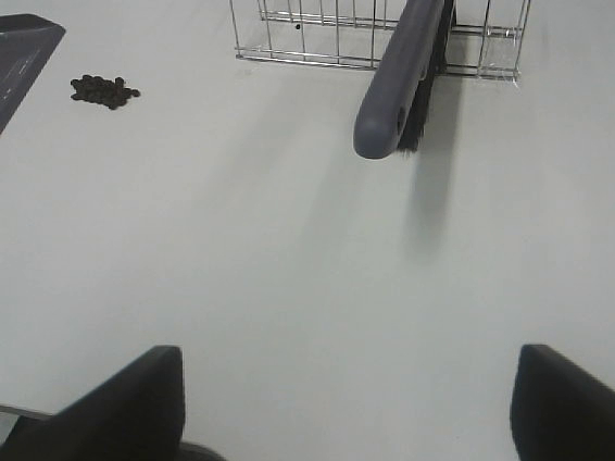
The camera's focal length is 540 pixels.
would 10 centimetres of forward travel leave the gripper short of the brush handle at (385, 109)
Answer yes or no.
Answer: Yes
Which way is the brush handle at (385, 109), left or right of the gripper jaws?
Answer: Right
